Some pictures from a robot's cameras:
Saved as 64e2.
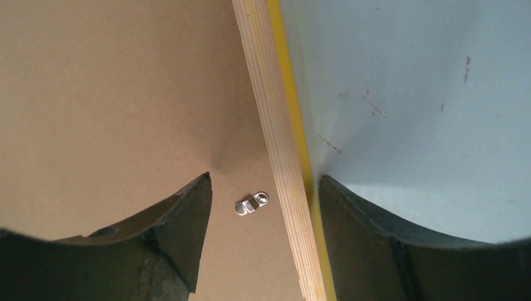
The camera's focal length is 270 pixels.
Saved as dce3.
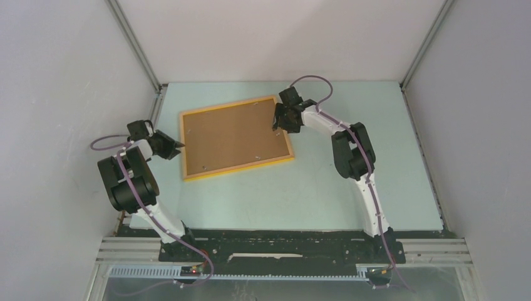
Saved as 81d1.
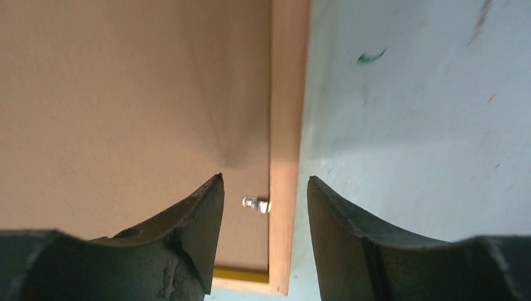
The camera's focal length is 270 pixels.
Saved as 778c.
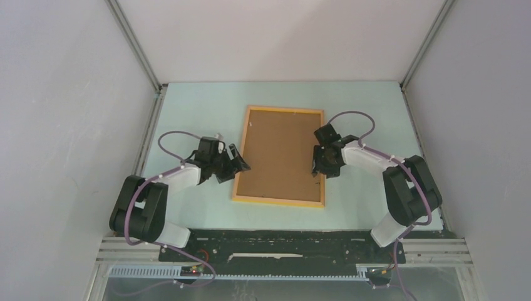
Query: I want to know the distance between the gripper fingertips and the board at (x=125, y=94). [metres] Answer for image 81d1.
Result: 0.093
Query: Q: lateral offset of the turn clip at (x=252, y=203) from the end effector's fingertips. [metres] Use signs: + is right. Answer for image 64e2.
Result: -0.008
